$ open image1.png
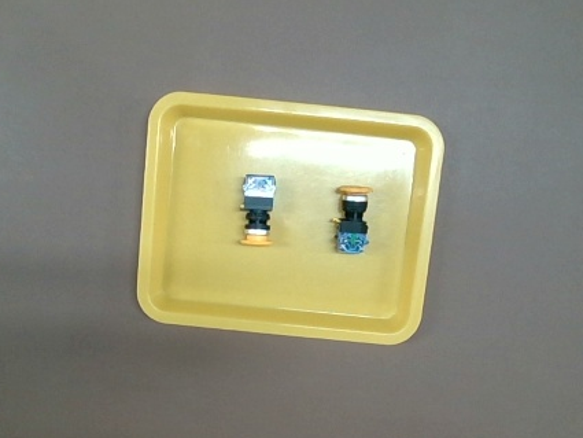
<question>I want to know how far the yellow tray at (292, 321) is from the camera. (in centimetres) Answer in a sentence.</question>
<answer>The distance from the camera to the yellow tray at (292, 321) is 62.2 cm.</answer>
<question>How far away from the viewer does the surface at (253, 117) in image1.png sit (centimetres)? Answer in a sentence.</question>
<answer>The surface at (253, 117) in image1.png lies at roughly 62.2 cm from the camera.</answer>
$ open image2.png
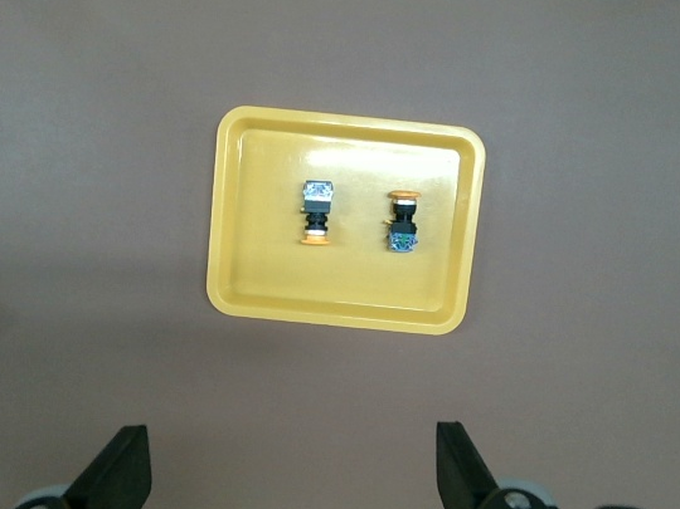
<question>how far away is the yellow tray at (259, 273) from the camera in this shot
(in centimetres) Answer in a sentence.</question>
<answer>The yellow tray at (259, 273) has a depth from the camera of 64.5 cm.</answer>
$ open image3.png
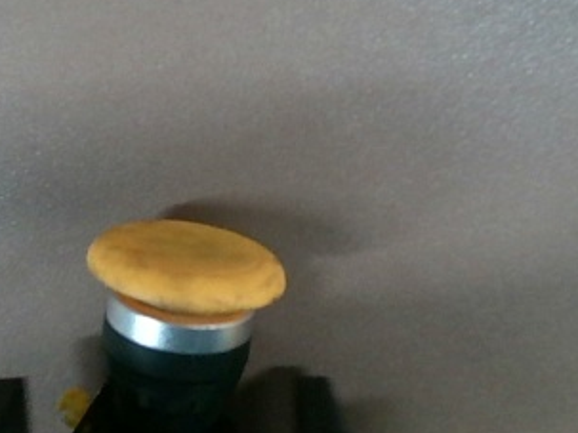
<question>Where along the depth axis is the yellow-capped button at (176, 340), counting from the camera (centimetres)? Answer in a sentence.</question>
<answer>From the viewpoint of this photo, the yellow-capped button at (176, 340) is 13.9 cm away.</answer>
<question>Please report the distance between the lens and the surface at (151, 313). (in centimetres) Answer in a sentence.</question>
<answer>The surface at (151, 313) is at a depth of 13.9 cm.</answer>
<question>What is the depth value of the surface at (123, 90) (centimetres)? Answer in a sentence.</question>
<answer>From the viewpoint of this photo, the surface at (123, 90) is 16.0 cm away.</answer>
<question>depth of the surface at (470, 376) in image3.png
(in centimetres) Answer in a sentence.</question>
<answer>The z-distance from the camera to the surface at (470, 376) in image3.png is 16.7 cm.</answer>
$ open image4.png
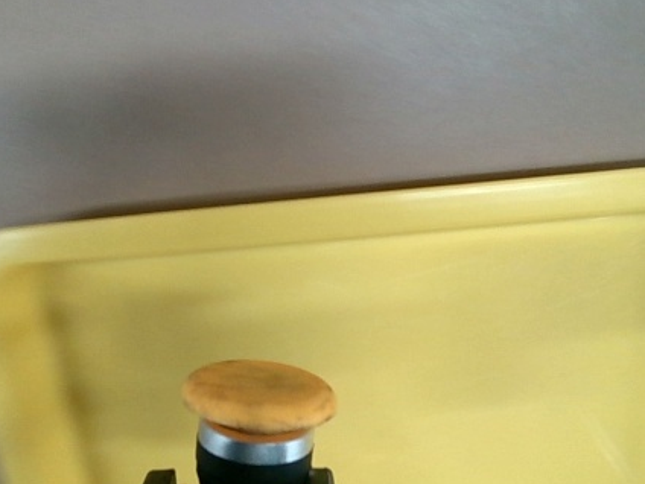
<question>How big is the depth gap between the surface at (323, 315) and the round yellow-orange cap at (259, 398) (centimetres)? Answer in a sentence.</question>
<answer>Taking the round yellow-orange cap at (259, 398) as the reference, the surface at (323, 315) is farther away by 10.9 cm.</answer>
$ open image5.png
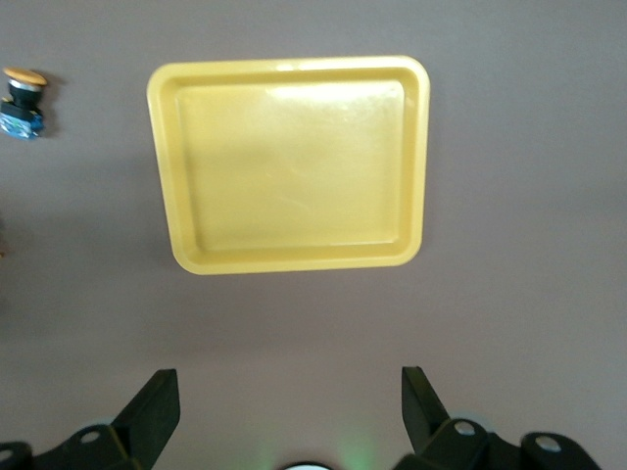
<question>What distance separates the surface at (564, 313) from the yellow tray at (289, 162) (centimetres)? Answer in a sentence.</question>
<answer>A string stretched from the surface at (564, 313) to the yellow tray at (289, 162) would measure 47.8 cm.</answer>
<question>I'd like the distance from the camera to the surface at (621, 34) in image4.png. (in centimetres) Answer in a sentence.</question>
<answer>Relative to the camera, the surface at (621, 34) in image4.png sits at a depth of 22.8 cm.</answer>
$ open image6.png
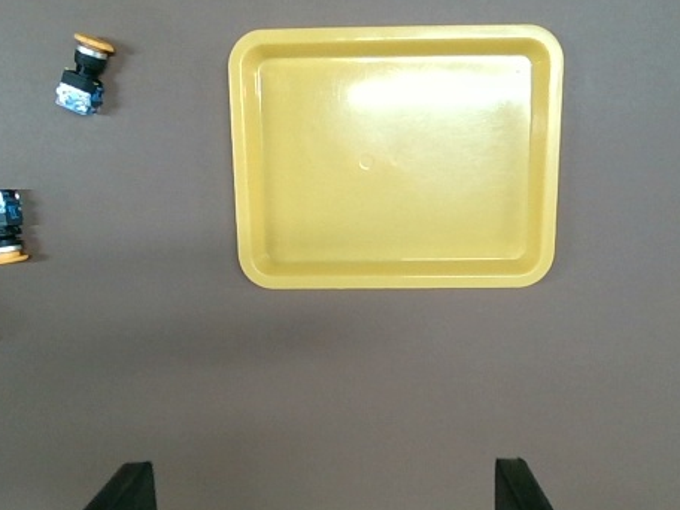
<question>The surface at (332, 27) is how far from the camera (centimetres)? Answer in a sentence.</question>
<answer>The picture puts the surface at (332, 27) at a depth of 58.0 cm.</answer>
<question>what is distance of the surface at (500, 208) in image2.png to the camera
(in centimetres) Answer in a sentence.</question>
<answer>From where the picture was taken, the surface at (500, 208) in image2.png is about 63.9 cm away.</answer>
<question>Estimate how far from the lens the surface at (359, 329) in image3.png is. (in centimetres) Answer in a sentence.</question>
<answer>The range from the camera to the surface at (359, 329) in image3.png is 16.6 cm.</answer>
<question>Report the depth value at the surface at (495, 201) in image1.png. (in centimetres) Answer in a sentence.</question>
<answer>The distance from the camera to the surface at (495, 201) in image1.png comes out to 64.0 cm.</answer>
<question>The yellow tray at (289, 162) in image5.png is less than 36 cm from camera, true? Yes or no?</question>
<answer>No</answer>
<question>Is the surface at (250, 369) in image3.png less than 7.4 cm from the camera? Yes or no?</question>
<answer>No</answer>
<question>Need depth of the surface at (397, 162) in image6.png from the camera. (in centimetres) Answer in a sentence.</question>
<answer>The picture puts the surface at (397, 162) in image6.png at a depth of 61.5 cm.</answer>
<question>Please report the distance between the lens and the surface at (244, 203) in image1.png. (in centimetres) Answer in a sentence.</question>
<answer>From the lens, the surface at (244, 203) in image1.png is about 60.1 cm away.</answer>
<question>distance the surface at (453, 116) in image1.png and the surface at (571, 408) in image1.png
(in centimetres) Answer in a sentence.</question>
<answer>As the crow flies, the surface at (453, 116) in image1.png to the surface at (571, 408) in image1.png is 38.8 cm.</answer>
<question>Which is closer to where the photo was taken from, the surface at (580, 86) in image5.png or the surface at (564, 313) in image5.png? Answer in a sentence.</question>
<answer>Of the surface at (580, 86) in image5.png and the surface at (564, 313) in image5.png, nearest the camera position is the surface at (580, 86) in image5.png.</answer>
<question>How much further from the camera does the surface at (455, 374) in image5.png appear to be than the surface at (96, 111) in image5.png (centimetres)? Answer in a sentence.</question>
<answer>Measured from the camera, the surface at (455, 374) in image5.png sits behind the surface at (96, 111) in image5.png by 13.9 cm.</answer>
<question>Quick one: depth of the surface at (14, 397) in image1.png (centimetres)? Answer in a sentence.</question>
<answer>The surface at (14, 397) in image1.png is at a depth of 63.4 cm.</answer>
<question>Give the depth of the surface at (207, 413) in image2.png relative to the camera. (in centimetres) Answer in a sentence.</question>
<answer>Seen from the camera, the surface at (207, 413) in image2.png lies at a depth of 66.4 cm.</answer>
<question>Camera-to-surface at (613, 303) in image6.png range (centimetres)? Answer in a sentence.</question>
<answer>The scene depth at the surface at (613, 303) in image6.png is 62.2 cm.</answer>
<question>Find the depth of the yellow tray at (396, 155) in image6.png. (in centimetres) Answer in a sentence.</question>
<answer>The camera is separated from the yellow tray at (396, 155) in image6.png by 61.4 cm.</answer>
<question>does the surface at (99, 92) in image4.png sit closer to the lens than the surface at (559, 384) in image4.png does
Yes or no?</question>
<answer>Yes</answer>
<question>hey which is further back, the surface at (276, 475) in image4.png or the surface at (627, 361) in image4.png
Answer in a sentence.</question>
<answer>Of the surface at (276, 475) in image4.png and the surface at (627, 361) in image4.png, the one farther from the camera is the surface at (627, 361) in image4.png.</answer>
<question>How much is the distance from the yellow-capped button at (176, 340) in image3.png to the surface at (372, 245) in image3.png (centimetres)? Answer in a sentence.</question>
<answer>A string stretched from the yellow-capped button at (176, 340) in image3.png to the surface at (372, 245) in image3.png would measure 4.9 cm.</answer>
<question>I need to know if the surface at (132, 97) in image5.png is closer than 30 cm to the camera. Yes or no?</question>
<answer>No</answer>
